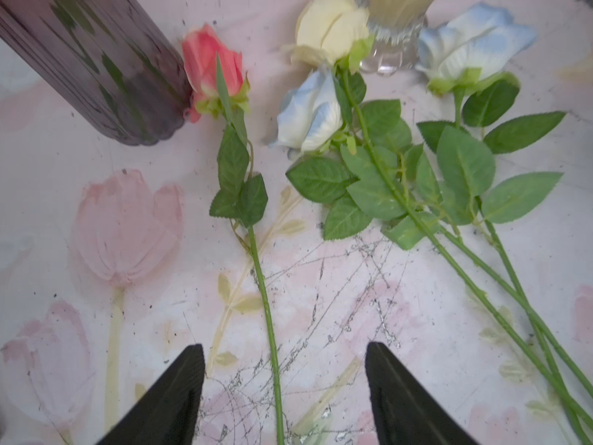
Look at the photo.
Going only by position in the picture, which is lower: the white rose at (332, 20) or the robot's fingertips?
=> the robot's fingertips
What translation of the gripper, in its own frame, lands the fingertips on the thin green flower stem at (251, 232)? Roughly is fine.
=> 0.03 metres to the left; 0.03 metres down; 0.14 metres forward
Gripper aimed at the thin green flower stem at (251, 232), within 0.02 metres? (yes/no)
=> no
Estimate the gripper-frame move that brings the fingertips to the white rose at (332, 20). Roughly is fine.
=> 0.04 metres to the right; 0.13 metres up; 0.20 metres forward
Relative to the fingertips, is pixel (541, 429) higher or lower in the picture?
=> lower
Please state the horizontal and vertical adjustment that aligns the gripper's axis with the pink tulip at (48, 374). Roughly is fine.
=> 0.22 metres to the left; 0.14 metres down
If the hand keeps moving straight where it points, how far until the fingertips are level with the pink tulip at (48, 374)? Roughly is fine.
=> 0.08 metres
